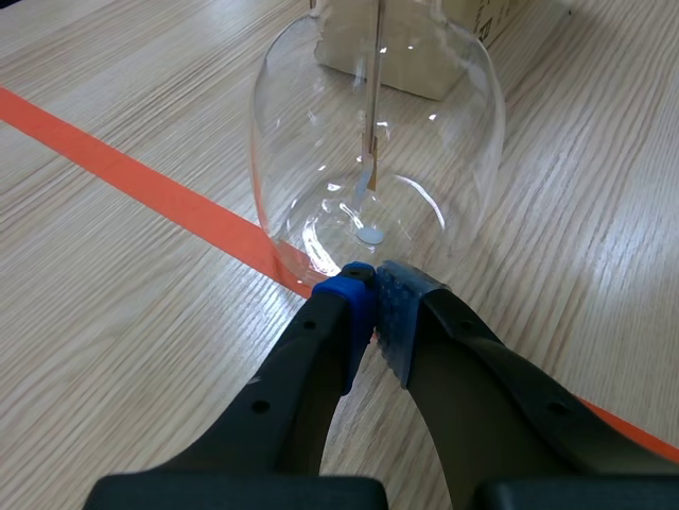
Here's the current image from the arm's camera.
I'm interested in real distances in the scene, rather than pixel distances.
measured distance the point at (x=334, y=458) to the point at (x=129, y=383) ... 84 mm.
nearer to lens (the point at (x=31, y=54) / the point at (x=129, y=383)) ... The point at (x=129, y=383).
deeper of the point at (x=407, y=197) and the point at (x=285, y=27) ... The point at (x=285, y=27).
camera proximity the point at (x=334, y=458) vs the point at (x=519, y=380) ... The point at (x=519, y=380).
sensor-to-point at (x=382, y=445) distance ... 146 mm.
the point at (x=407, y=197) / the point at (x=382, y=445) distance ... 116 mm.
